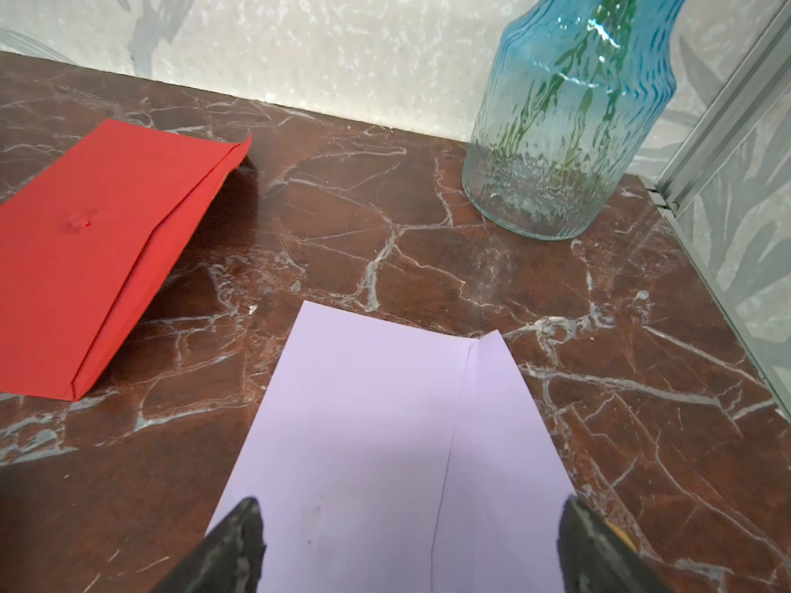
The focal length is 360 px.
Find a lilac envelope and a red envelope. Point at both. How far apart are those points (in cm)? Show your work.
Lilac envelope: pixel (378, 427), depth ≈ 18.7 cm
Red envelope: pixel (43, 260), depth ≈ 21.1 cm
Offset across the image ≈ 21.3 cm
Depth offset = 21.1 - 18.7 = 2.4 cm
Total distance = sqrt(offset across the image^2 + depth offset^2) = sqrt(21.3^2 + 2.4^2) = 21.4 cm
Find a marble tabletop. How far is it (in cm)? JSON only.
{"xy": [659, 456], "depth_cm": 20.4}
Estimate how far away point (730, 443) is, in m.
0.22
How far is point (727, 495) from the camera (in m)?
0.20
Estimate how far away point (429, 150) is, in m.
0.36
